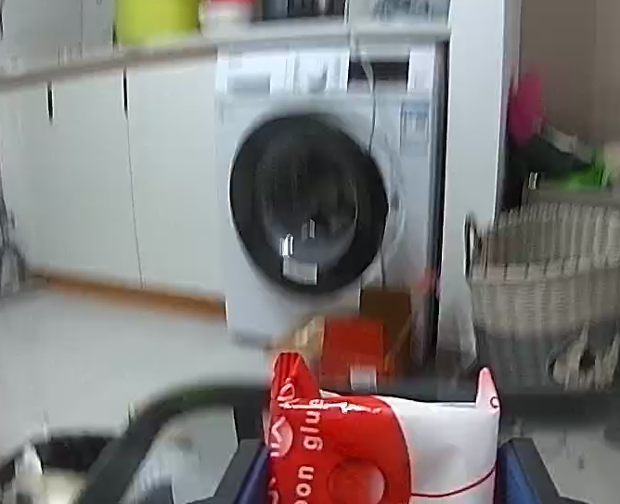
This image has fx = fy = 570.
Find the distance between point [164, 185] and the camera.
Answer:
~1.755 m
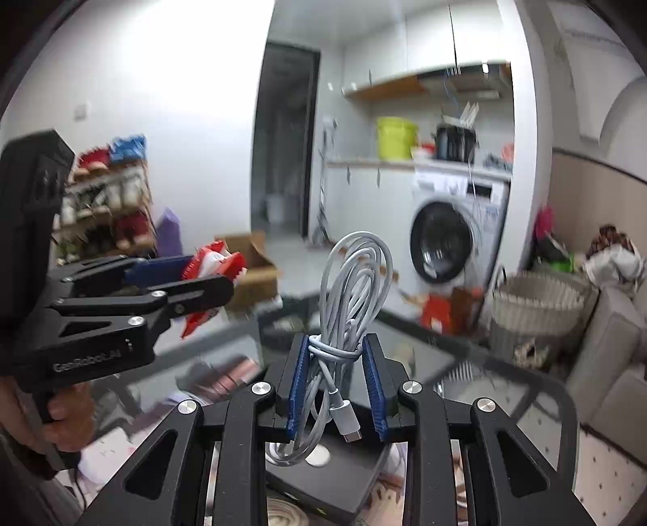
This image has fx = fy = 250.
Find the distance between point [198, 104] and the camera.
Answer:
~1.018 m
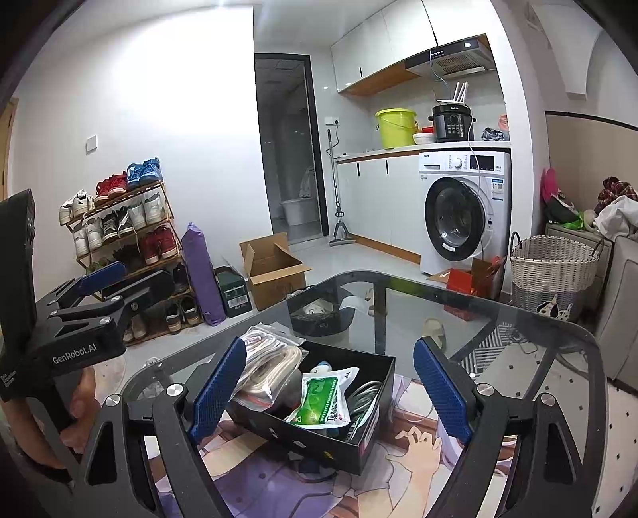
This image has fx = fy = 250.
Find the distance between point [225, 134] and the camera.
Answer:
~1.262 m
